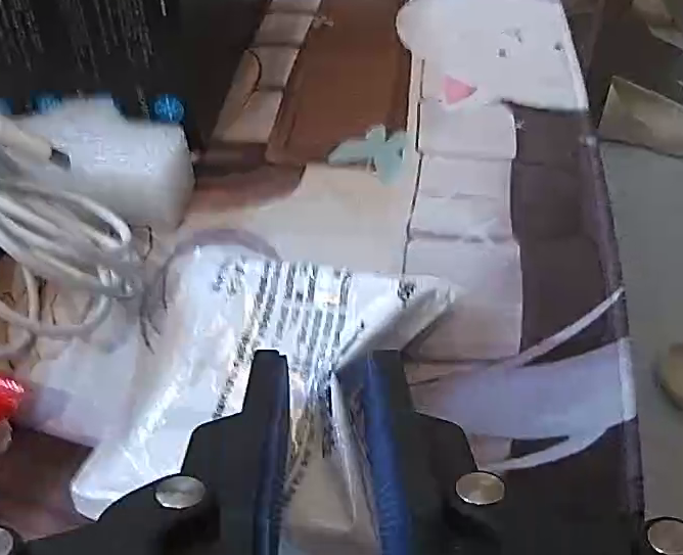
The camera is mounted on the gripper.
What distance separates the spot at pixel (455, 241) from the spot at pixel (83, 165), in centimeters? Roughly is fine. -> 12 cm.
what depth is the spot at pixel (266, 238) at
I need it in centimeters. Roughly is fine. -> 19 cm.
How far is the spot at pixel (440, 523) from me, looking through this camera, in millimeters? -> 77 mm.
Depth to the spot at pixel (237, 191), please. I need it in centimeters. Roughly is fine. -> 21 cm.
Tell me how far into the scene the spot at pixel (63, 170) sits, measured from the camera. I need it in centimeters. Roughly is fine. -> 17 cm.
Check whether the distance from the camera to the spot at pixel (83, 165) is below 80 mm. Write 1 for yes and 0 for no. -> 0
